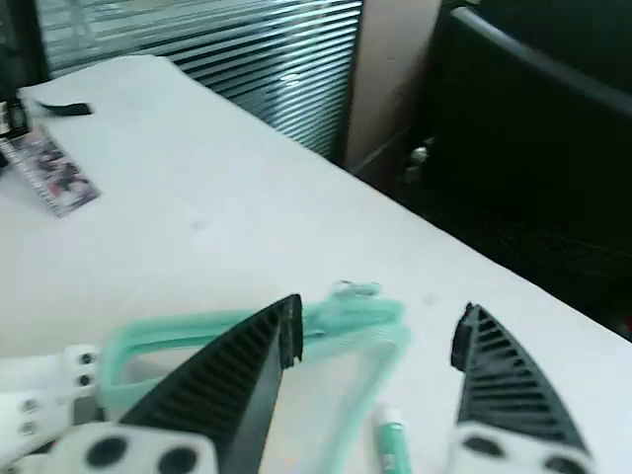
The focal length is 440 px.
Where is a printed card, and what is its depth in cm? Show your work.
Position in the image: (54, 173)
Endpoints: (19, 136), (80, 205)
Size in pixels = sqrt((80 - 19)^2 + (205 - 136)^2) = 92 px
Real size ≈ 9.7 cm
Distance = focal length * real size / size in pixels = 440 * 9.7 / 92 = 46.4 cm
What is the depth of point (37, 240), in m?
0.415
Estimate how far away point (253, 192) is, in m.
0.506
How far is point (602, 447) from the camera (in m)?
0.374
